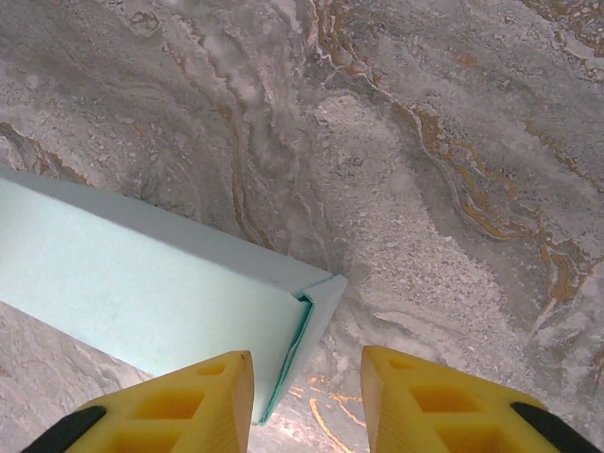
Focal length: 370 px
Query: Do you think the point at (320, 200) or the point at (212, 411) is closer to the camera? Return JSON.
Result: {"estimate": "point at (212, 411)"}
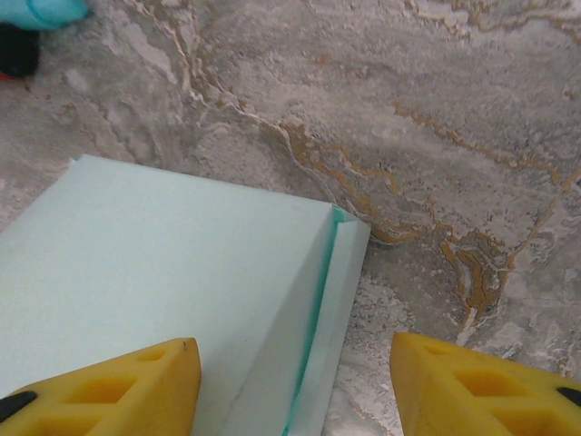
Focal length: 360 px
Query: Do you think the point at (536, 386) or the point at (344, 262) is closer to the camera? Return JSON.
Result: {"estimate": "point at (536, 386)"}
